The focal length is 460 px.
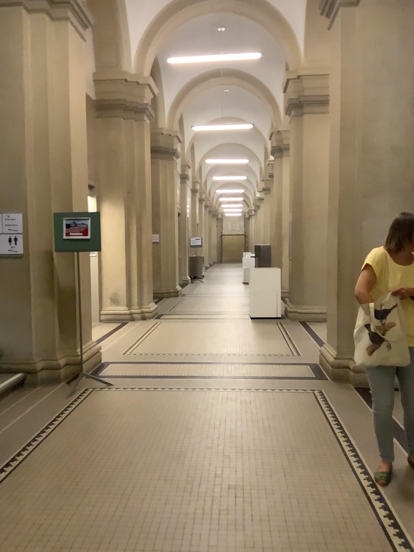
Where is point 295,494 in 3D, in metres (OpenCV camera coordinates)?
(0.51, 1.28, 2.67)

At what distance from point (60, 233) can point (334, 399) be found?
124 inches

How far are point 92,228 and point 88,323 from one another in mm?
1029

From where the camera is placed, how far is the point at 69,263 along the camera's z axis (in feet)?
15.4

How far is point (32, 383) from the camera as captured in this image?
15.5 feet

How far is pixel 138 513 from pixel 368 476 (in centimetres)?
144

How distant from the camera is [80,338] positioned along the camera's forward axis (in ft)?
15.6

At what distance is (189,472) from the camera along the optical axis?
2.94 meters

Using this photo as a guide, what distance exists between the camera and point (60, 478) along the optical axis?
2861 mm

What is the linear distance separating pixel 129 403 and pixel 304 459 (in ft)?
5.79

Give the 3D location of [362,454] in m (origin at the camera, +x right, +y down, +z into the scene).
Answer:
(1.07, 1.25, 3.16)

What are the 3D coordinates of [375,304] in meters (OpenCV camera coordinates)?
(1.00, 0.18, 2.72)

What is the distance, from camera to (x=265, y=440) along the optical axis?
3.40 m

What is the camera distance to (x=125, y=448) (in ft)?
10.8

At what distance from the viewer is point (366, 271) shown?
2.77 m

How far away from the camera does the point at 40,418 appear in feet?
12.8

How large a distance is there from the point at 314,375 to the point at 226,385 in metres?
1.00

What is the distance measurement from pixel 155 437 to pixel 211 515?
108 cm
